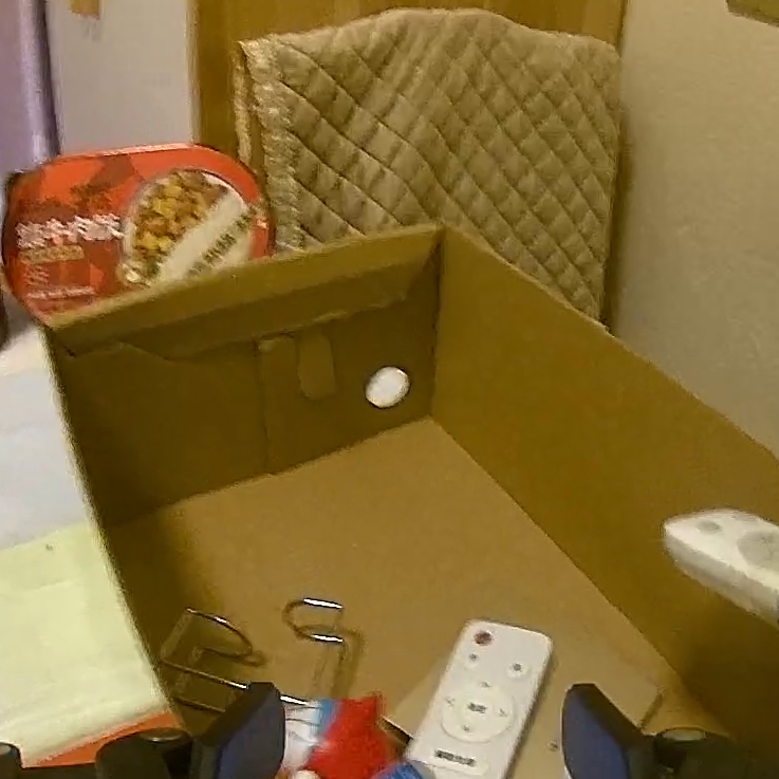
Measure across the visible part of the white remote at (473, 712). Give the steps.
Physical span ≈ 4.1 cm
Endpoints: (431, 693), (525, 736)
Apparent span = √((525 − 431)² + (736 − 693)²) = 103 px
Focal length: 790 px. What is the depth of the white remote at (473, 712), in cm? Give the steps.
Depth = focal length × physical span ÷ apparent span = 790 × 4.1 ÷ 103 = 31.4 cm
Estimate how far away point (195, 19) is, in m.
0.53
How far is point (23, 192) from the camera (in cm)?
48.8
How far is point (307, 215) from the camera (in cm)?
63.8
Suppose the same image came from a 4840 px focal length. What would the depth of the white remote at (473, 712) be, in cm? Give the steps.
Depth = focal length × physical span ÷ apparent span = 4840 × 4.1 ÷ 103 = 192.7 cm
